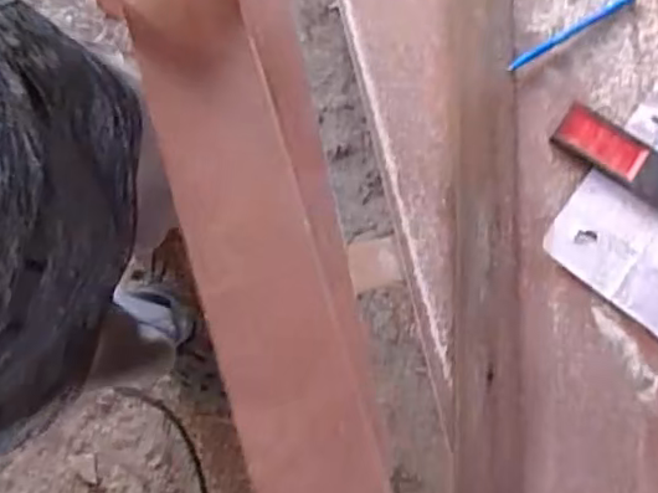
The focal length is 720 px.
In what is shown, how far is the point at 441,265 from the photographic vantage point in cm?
61.4

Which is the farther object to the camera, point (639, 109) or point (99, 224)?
point (639, 109)

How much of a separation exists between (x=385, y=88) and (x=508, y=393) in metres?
0.286

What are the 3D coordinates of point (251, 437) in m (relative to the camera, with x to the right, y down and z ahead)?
(-0.059, 0.145, 0.566)

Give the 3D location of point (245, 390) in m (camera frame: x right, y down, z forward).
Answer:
(-0.064, 0.110, 0.567)

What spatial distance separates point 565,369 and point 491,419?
2.97 inches

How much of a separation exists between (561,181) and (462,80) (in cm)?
12.7

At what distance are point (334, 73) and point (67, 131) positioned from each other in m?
0.893

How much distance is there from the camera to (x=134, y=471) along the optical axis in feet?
4.596

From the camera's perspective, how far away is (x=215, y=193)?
1.890ft

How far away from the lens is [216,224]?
574 millimetres

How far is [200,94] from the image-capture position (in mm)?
586

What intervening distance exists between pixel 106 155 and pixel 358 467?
0.318 m

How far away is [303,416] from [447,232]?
19.5 cm

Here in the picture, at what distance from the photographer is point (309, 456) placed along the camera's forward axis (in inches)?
21.99

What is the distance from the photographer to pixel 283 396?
0.563 m

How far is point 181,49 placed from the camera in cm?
59.3

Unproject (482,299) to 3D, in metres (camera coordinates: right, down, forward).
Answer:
(0.127, 0.043, 0.597)

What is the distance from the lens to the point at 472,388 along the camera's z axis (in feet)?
1.969

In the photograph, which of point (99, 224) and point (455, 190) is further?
point (455, 190)
